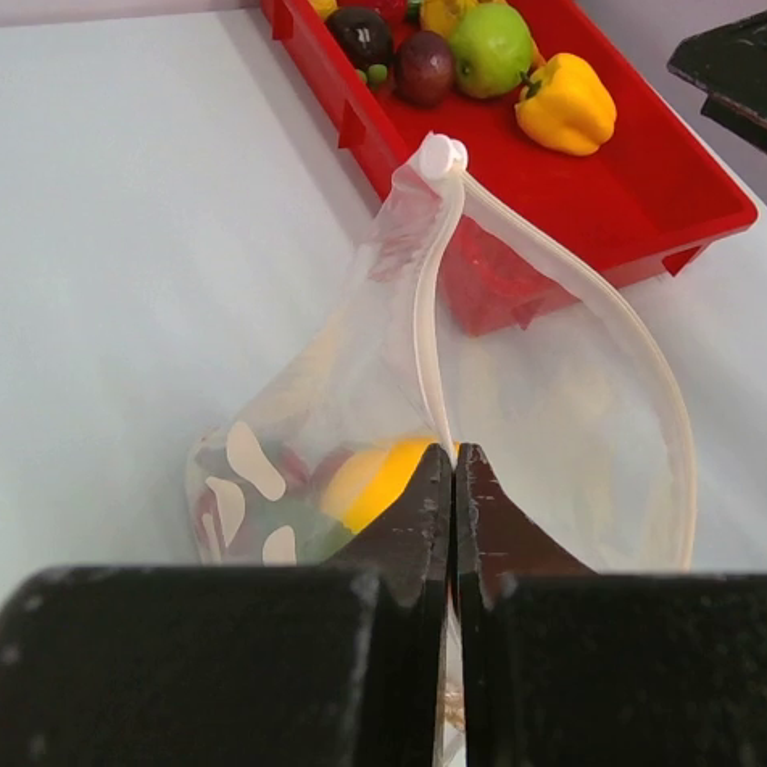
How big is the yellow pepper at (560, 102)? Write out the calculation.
Actual size ≈ 9.4 cm
Edge pixels: (532, 74), (603, 144)
Size in pixels = sqrt((603 - 532)^2 + (144 - 74)^2) = 100 px
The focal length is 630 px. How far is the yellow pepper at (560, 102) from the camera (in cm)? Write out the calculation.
Distance = focal length * actual size / size in pixels = 630 * 9.4 / 100 = 59.2 cm
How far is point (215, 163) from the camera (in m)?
0.49
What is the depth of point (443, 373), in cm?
45.4
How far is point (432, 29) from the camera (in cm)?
62.3
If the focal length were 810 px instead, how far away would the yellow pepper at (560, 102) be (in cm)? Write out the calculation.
Distance = focal length * actual size / size in pixels = 810 * 9.4 / 100 = 76.1 cm
